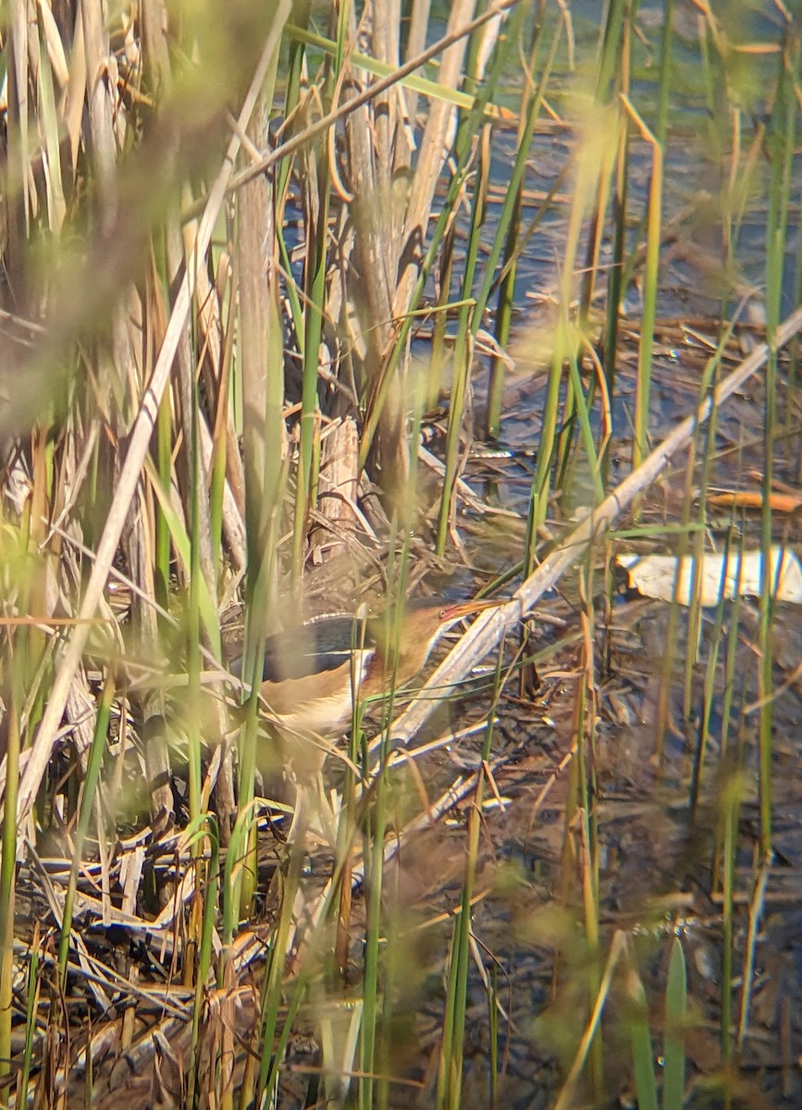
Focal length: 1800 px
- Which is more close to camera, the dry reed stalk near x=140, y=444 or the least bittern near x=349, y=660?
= dry reed stalk
